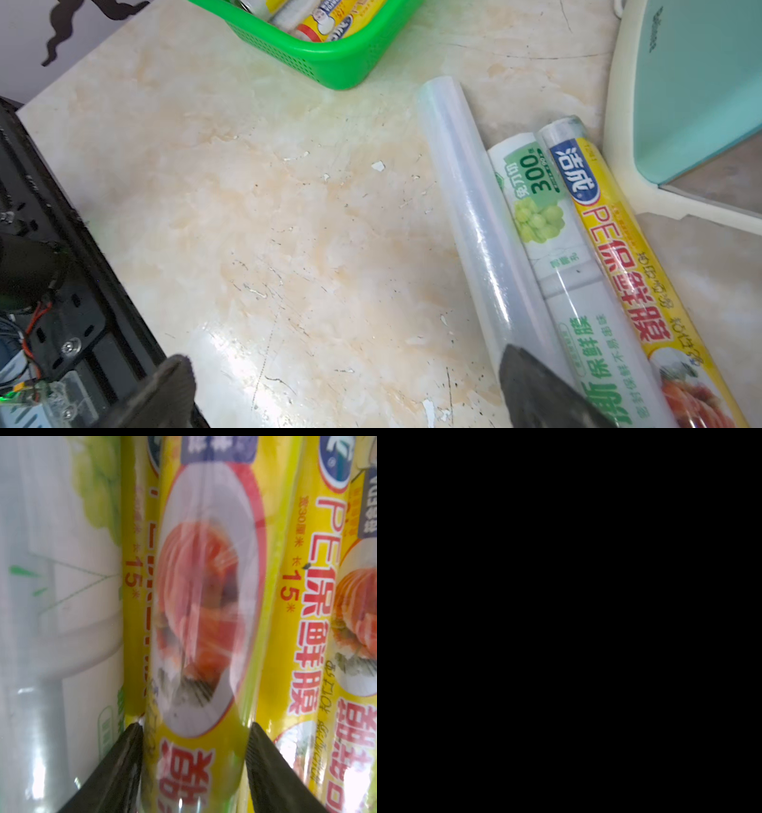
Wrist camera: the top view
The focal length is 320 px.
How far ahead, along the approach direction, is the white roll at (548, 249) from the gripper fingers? Looks like 0.132 m.
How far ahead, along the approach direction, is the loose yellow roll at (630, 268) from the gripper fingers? Looks like 0.121 m.
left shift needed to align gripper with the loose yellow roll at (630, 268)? No
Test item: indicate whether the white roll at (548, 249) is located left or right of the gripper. Right, as far as I can tell.
